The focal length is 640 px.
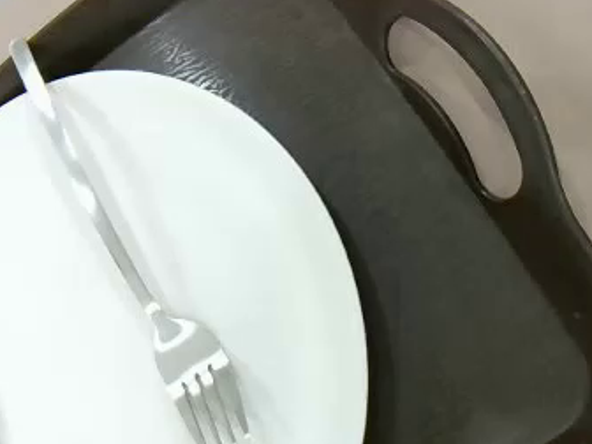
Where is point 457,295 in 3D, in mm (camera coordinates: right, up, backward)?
(59, -27, -230)

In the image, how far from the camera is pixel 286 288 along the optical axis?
23.0 cm

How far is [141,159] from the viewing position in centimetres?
25.8

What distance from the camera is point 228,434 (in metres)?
0.229

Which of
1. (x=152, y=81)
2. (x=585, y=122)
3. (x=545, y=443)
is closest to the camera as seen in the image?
(x=545, y=443)

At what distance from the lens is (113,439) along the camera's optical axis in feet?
0.803

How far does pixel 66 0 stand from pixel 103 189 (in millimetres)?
126

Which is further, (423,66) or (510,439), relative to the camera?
(423,66)

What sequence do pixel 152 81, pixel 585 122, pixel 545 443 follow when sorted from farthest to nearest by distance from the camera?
1. pixel 152 81
2. pixel 585 122
3. pixel 545 443

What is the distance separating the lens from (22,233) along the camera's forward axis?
10.83 inches

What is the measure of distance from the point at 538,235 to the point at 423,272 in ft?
0.148

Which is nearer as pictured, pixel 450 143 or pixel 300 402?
pixel 300 402

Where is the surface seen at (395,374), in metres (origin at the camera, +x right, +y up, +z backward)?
(0.036, -0.056, -0.229)

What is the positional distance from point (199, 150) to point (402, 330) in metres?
0.105

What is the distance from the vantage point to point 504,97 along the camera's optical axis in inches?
8.34

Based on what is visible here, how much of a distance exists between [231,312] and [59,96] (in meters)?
0.128

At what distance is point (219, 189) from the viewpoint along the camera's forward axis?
0.804 feet

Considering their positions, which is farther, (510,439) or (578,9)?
(578,9)

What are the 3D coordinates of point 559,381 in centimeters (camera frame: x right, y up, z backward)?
(9.5, -5.7, -21.2)

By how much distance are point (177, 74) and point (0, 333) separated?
14.1 centimetres

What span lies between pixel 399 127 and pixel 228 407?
0.126 meters

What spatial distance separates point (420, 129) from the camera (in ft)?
0.811

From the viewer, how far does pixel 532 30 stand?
0.817ft
